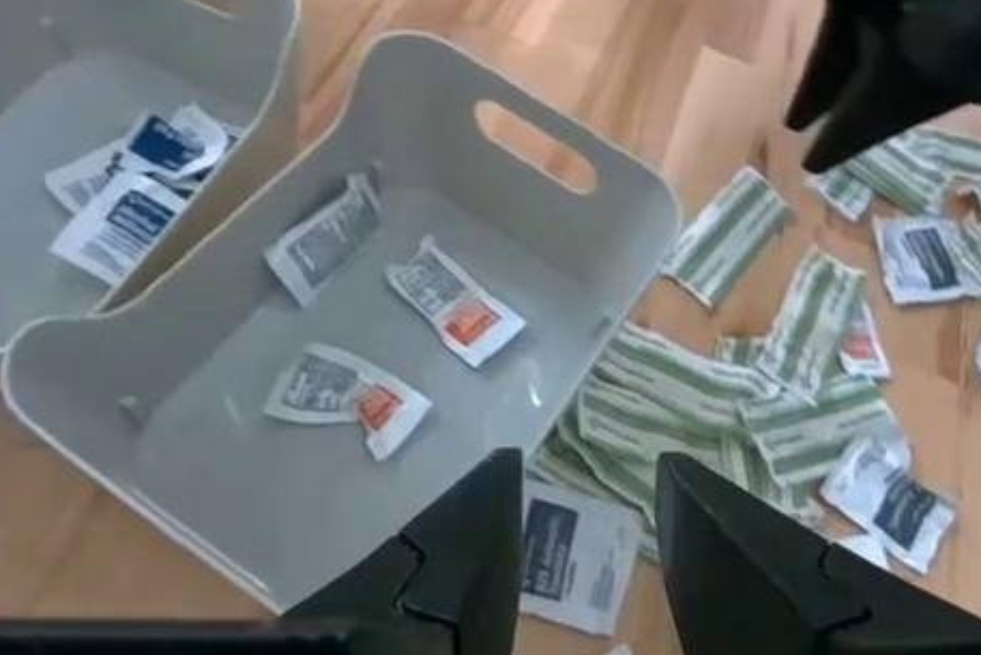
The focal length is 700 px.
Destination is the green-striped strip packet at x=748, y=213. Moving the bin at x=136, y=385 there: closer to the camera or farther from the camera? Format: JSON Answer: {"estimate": "farther"}
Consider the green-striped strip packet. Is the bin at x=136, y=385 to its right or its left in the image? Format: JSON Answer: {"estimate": "left"}
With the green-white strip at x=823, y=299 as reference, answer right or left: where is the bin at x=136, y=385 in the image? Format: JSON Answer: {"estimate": "left"}
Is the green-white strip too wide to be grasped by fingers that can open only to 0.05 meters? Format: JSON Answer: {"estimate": false}
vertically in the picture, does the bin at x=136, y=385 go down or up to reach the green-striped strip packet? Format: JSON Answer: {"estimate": "up"}
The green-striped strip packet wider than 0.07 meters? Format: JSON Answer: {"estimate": false}
